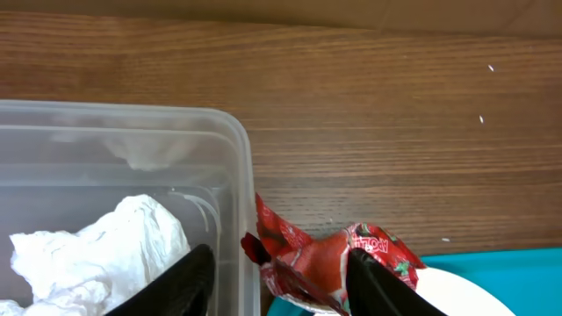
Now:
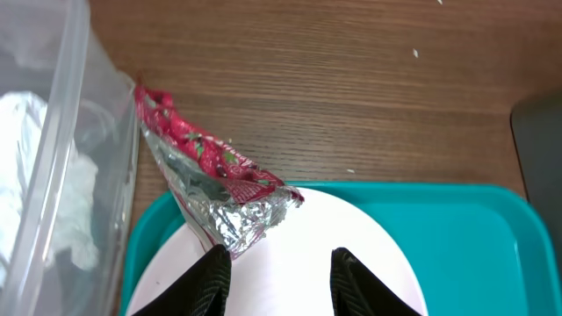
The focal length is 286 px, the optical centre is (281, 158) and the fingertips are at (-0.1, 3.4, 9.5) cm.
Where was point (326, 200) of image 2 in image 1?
[439, 276]
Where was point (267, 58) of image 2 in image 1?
[350, 137]
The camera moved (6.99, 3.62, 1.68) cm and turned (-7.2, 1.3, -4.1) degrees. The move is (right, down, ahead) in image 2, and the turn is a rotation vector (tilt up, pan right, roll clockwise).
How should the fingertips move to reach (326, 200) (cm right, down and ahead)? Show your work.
In image 1: (439, 276)
Lens distortion: small
Without the rotation = (439, 276) rotated by (7.2, -1.3, 4.1) degrees = (417, 245)
Parallax in x = 417 - 326 = 91 px
Pixels from centre = 417 - 281 = 136 px
Depth = (focal length * move right - pixels from centre * move ahead) / parallax = (286 * 6.99 - 136 * 1.68) / 91 = (1999.14 - 228.48) / 91 = 1770.66 / 91 = 19.5 cm
Right of the camera = (x - centre x) * depth / focal length = (326 - 281) * 19.5 / 286 = 3.1 cm
Down from the camera = (y - centre y) * depth / focal length = (200 - 158) * 19.5 / 286 = 2.9 cm
Offset = (right, down, depth) - fingertips = (3.1, 2.9, 19.5) - (-0.1, 3.4, 9.5) = (3.2, -0.5, 10.0) cm
Between the fingers? no
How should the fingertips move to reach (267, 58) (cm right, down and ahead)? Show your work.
In image 1: (350, 137)
Lens distortion: small
Without the rotation = (350, 137) rotated by (7.2, -1.3, 4.1) degrees = (347, 105)
Parallax in x = 347 - 267 = 80 px
Pixels from centre = 347 - 281 = 66 px
Depth = (focal length * move right - pixels from centre * move ahead) / parallax = (286 * 6.99 - 66 * 1.68) / 80 = (1999.14 - 110.88) / 80 = 1888.26 / 80 = 23.6 cm
Right of the camera = (x - centre x) * depth / focal length = (267 - 281) * 23.6 / 286 = -1.2 cm
Down from the camera = (y - centre y) * depth / focal length = (58 - 158) * 23.6 / 286 = -8.3 cm
Offset = (right, down, depth) - fingertips = (-1.2, -8.3, 23.6) - (-0.1, 3.4, 9.5) = (-1.1, -11.7, 14.1) cm
Between the fingers? no
